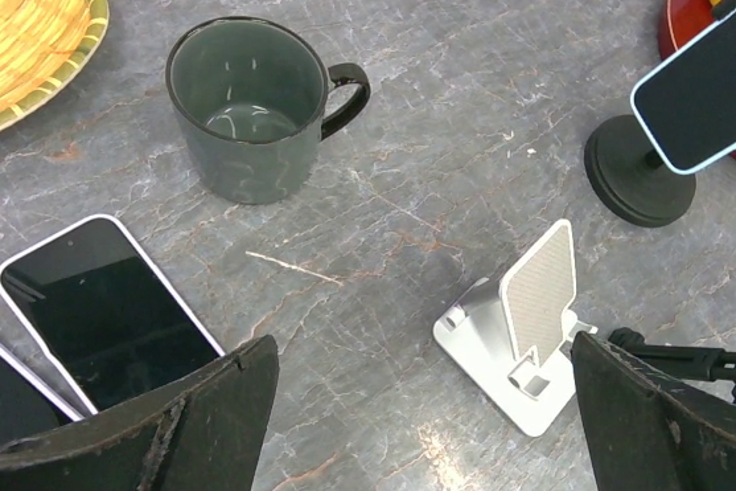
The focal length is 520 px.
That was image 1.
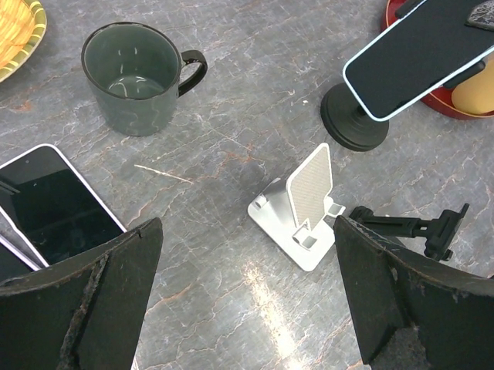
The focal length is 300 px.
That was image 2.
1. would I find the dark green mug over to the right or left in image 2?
Left.
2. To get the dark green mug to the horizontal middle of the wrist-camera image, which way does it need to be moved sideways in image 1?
Right.
